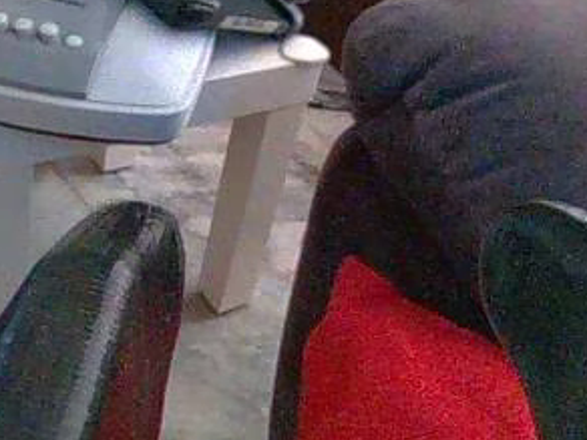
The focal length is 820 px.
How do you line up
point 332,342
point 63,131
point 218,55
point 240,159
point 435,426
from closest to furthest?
1. point 435,426
2. point 332,342
3. point 63,131
4. point 218,55
5. point 240,159

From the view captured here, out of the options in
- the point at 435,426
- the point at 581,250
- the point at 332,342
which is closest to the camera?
the point at 581,250

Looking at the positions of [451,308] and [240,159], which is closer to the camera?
[451,308]

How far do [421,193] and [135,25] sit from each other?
1.115 feet

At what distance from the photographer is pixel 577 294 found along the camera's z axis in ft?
0.264

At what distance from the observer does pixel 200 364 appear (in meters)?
0.887

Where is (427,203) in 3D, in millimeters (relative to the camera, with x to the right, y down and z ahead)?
(60, -8, 363)

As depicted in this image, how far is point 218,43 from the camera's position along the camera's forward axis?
70.0 cm

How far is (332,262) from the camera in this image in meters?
0.463

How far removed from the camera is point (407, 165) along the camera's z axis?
14.46 inches

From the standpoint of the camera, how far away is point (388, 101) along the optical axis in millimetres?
369

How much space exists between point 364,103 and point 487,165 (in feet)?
0.247

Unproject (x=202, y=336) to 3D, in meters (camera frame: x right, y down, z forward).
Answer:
(-0.102, 0.129, 0.913)

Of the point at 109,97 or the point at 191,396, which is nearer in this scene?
the point at 109,97

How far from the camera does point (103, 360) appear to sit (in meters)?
0.068

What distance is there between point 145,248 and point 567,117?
0.271 meters

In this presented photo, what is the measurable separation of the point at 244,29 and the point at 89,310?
0.636 meters

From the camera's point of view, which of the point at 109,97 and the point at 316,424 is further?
the point at 109,97

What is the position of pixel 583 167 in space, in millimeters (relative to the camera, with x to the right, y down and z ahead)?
(114, -21, 317)

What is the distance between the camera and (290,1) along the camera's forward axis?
747 millimetres

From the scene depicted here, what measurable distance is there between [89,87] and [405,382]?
33.9cm

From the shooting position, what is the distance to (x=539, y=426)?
0.311 feet

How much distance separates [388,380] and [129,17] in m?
0.402
